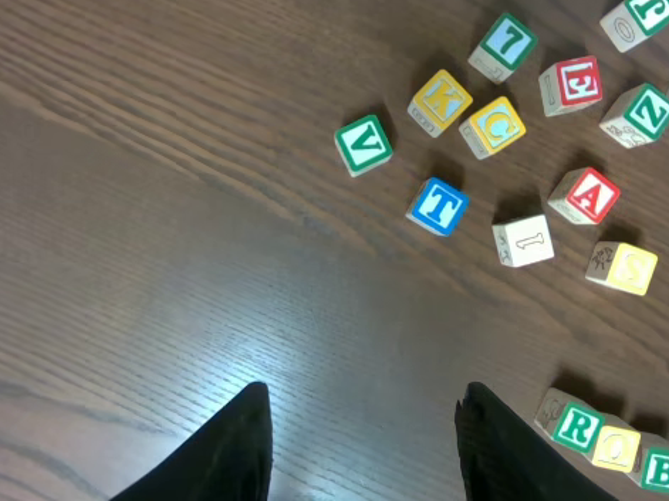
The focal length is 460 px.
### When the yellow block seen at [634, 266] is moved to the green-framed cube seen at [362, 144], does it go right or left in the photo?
left

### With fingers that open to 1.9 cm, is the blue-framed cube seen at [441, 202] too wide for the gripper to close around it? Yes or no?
yes

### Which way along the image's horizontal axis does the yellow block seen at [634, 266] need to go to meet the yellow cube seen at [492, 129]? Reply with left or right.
left

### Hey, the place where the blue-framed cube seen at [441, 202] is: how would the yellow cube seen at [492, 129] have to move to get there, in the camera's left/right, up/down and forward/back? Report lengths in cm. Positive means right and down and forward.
[-3.4, 4.8, 0.1]

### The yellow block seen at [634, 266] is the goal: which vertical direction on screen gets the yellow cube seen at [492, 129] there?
down

